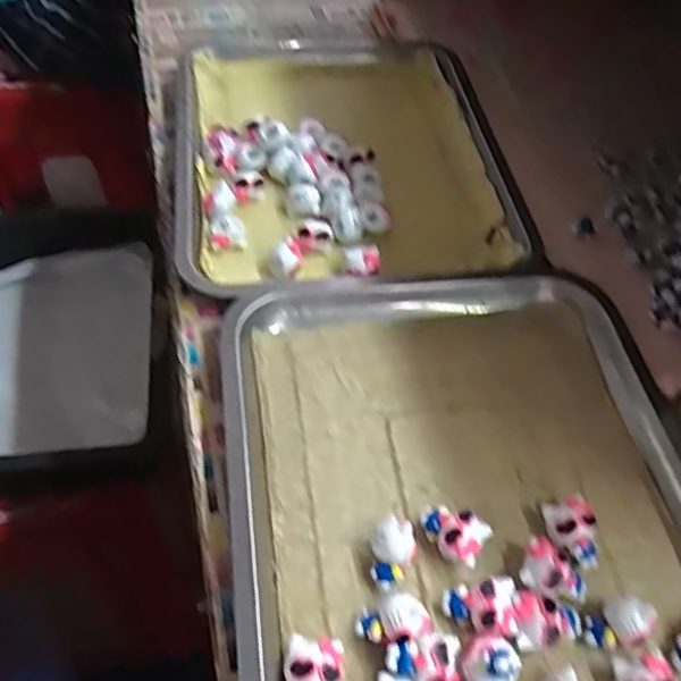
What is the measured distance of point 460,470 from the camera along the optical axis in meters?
0.38

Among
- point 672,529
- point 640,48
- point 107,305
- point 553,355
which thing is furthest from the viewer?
point 640,48

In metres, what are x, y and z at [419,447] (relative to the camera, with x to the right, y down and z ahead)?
(0.047, 0.064, 0.389)

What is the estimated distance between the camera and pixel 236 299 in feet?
1.39

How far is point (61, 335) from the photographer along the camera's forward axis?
717mm

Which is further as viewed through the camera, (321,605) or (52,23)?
(52,23)

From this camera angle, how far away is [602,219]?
1.660 feet

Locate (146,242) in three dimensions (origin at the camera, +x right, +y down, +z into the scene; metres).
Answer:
(-0.221, -0.112, 0.748)

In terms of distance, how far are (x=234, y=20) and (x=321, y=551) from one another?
602mm

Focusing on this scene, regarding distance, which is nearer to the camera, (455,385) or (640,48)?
(455,385)

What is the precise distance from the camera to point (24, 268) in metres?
0.74

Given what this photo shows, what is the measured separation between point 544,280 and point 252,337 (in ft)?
0.66

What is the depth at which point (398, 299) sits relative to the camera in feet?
1.45

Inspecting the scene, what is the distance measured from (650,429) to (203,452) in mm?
270

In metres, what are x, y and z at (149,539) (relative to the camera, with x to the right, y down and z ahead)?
(-0.184, 0.192, 0.632)

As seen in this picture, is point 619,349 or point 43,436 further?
point 43,436

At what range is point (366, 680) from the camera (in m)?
0.31

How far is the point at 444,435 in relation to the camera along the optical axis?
0.40 m

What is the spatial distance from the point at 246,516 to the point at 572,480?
7.44 inches

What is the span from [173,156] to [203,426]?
0.833 feet

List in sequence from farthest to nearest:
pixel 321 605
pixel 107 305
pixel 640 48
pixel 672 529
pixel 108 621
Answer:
1. pixel 640 48
2. pixel 107 305
3. pixel 108 621
4. pixel 672 529
5. pixel 321 605

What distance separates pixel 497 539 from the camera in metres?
0.36

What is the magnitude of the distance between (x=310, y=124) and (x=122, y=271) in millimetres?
311
